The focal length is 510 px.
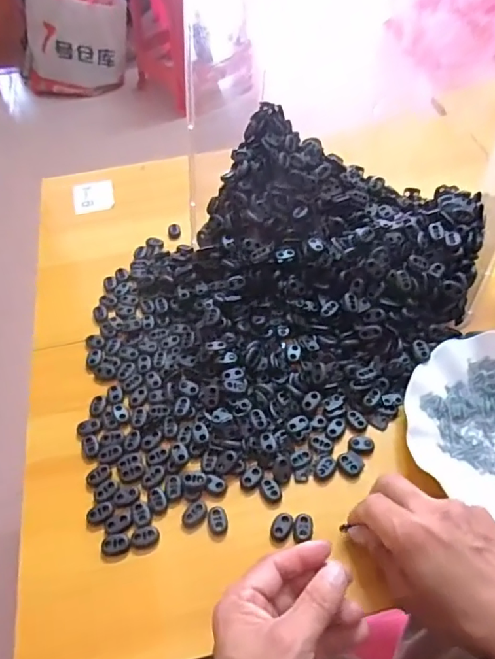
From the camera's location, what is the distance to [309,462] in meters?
0.427

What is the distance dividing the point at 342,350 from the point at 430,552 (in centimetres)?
20.6

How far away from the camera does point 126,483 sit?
1.378 feet

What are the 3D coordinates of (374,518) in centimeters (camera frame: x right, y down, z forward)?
(8.6, 12.8, 34.5)

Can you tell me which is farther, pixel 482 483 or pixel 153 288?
pixel 153 288

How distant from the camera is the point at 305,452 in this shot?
1.415 feet

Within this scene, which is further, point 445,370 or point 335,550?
point 445,370

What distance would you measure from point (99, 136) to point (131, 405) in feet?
6.190

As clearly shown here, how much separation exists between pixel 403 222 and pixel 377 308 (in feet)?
0.324

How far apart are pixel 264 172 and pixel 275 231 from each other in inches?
2.69

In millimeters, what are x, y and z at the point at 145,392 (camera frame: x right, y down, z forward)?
(-95, 59, 475)

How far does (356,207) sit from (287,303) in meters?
0.132

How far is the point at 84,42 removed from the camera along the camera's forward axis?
5.938 feet

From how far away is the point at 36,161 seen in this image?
215.0 centimetres

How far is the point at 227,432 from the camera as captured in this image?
439mm

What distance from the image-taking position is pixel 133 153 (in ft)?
6.838

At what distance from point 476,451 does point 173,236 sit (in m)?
0.402

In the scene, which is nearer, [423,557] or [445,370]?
[423,557]

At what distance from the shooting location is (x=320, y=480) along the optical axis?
1.379 feet

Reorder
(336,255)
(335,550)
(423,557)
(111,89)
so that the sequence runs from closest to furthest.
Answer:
(423,557) → (335,550) → (336,255) → (111,89)

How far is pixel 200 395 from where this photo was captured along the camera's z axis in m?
0.462

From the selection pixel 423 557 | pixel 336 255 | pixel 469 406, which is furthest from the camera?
pixel 336 255

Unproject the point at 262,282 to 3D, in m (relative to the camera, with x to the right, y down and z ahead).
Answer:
(0.015, -0.048, 0.512)
